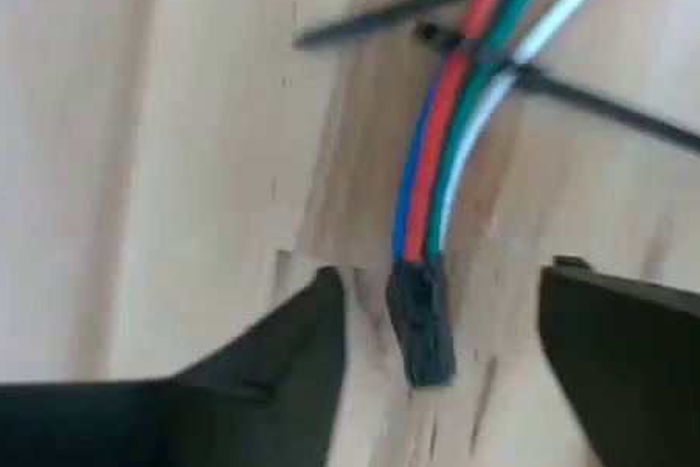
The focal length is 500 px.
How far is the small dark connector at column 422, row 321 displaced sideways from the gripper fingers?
left by 0.2cm
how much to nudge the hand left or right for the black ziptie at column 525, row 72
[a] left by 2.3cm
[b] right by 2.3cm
[b] right by 2.3cm
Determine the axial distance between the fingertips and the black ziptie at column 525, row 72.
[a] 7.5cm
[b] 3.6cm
[b] 3.6cm
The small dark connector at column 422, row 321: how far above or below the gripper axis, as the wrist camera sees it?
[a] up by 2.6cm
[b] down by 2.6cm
[b] down by 2.6cm
